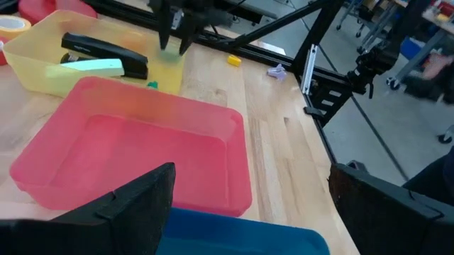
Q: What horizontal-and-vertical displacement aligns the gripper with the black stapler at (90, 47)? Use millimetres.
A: 264 to the left, then 56 up
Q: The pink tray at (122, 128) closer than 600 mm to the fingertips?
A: yes
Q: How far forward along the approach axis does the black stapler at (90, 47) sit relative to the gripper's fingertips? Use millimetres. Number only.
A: 346
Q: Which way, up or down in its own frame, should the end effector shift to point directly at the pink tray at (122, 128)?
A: down
